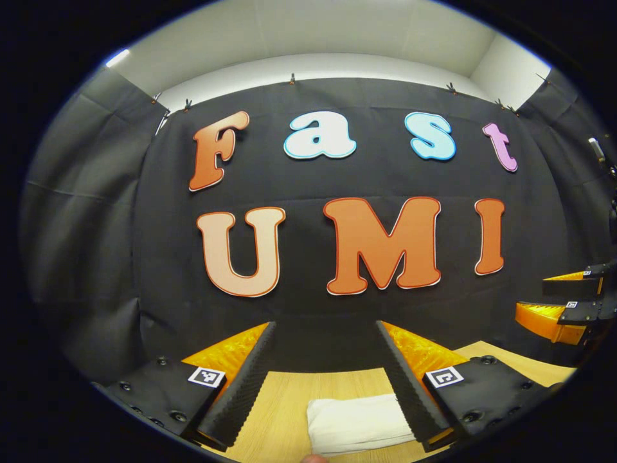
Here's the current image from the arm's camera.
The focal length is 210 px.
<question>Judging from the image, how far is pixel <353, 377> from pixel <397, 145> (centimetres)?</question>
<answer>80.5 cm.</answer>
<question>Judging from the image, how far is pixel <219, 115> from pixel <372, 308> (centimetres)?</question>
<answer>89.9 cm.</answer>
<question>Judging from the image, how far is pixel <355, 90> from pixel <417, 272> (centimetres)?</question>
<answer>69.3 cm.</answer>
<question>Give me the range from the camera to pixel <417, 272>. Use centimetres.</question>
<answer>49.9 cm.</answer>
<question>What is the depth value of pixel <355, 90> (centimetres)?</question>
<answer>53.0 cm.</answer>
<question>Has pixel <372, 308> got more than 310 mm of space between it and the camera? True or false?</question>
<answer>True.</answer>
